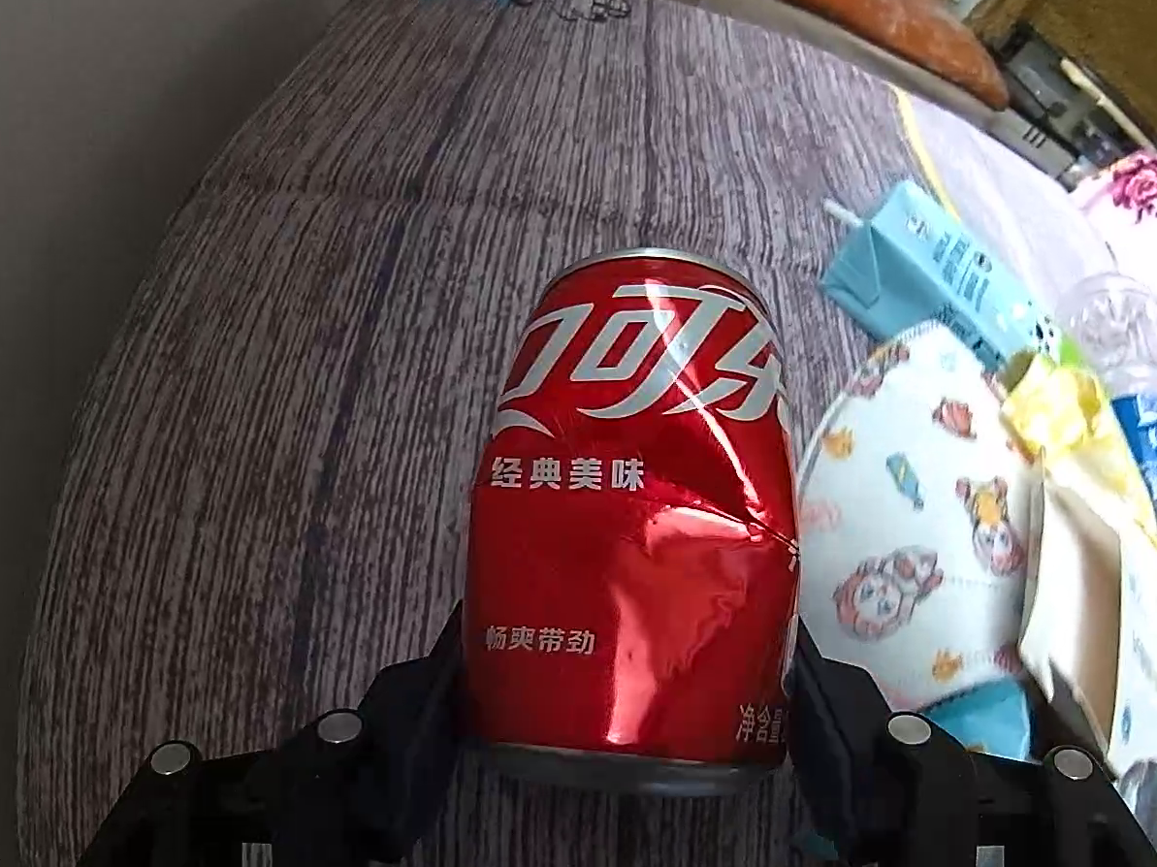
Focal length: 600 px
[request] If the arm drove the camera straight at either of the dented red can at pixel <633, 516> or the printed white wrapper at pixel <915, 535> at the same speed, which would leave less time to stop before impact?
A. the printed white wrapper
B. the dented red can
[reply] B
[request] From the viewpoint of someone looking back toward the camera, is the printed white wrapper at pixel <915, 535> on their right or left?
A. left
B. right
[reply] A
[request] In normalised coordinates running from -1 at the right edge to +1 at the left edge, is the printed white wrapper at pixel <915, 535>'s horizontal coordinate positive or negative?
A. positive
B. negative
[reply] B
